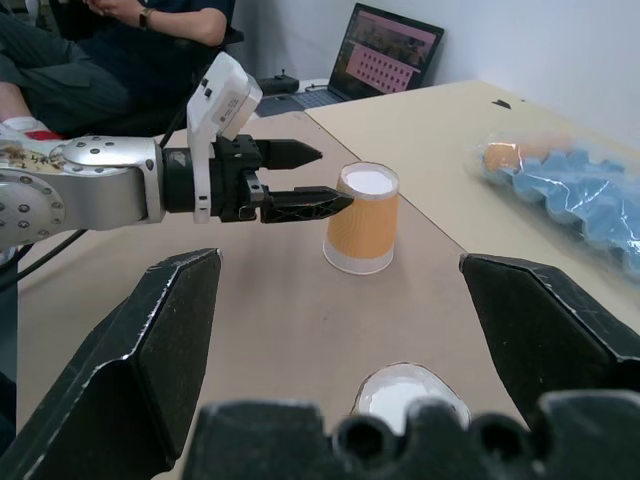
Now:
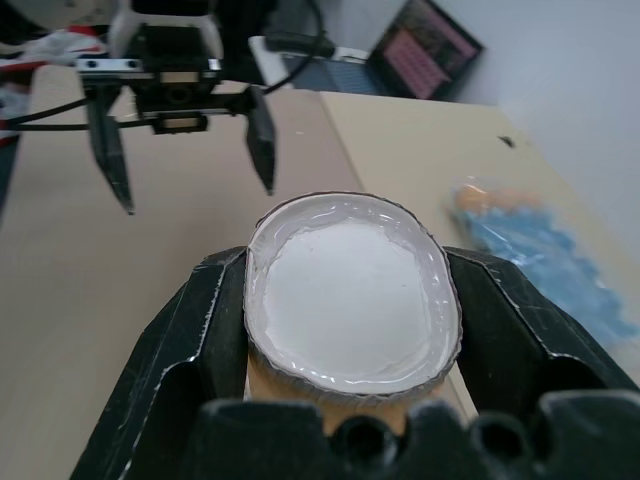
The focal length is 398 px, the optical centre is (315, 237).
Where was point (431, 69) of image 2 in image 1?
[398, 68]
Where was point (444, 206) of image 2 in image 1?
[473, 174]
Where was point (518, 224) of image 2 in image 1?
[560, 165]
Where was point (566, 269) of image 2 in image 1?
[635, 191]
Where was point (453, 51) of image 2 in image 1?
[414, 44]
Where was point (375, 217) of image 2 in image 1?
moved
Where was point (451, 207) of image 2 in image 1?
[481, 173]
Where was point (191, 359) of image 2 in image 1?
on the gripper
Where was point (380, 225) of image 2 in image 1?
moved
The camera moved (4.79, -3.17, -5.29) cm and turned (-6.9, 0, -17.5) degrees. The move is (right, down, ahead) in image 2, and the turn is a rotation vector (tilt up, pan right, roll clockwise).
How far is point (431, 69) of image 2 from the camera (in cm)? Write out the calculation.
In image 1: (398, 68)
Lens distortion: small
With the camera's turn undone = (398, 68) rotated by (6.9, 0, 17.5) degrees = (460, 45)
Disparity in x = 460 - 431 = 29 px
Pixels from centre = 460 - 315 = 145 px
Depth = (focal length × move right - pixels from centre × move ahead) / disparity = (398 × 4.79 - 145 × (-5.29)) / 29 = (1906.42 - (-767.05)) / 29 = 2673.47 / 29 = 92.2 cm
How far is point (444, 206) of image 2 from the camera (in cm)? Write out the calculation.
In image 1: (473, 174)
Lens distortion: small
With the camera's turn undone = (473, 174) rotated by (6.9, 0, 17.5) degrees = (495, 177)
Disparity in x = 495 - 444 = 51 px
Pixels from centre = 495 - 315 = 180 px
Depth = (focal length × move right - pixels from centre × move ahead) / disparity = (398 × 4.79 - 180 × (-5.29)) / 51 = (1906.42 - (-952.2)) / 51 = 2858.62 / 51 = 56.1 cm
